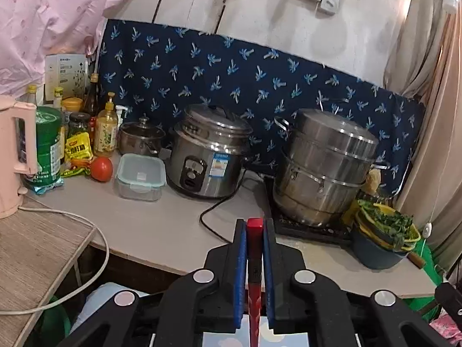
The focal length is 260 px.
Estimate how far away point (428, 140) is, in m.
0.93
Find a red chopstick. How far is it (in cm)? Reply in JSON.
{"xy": [254, 285], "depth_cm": 11.3}
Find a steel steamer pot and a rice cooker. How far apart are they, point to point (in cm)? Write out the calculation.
Steel steamer pot: pixel (327, 168), depth: about 68.9 cm
Rice cooker: pixel (208, 155), depth: about 73.9 cm
Offset across the image: about 33.7 cm
Depth offset = 73.9 - 68.9 = 5.0 cm
Straight-line distance = sqrt(offset across the image^2 + depth offset^2) = sqrt(33.7^2 + 5.0^2) = 34.1 cm
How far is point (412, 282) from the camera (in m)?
0.67
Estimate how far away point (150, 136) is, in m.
0.88
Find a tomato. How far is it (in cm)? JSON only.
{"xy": [101, 168], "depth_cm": 67.5}
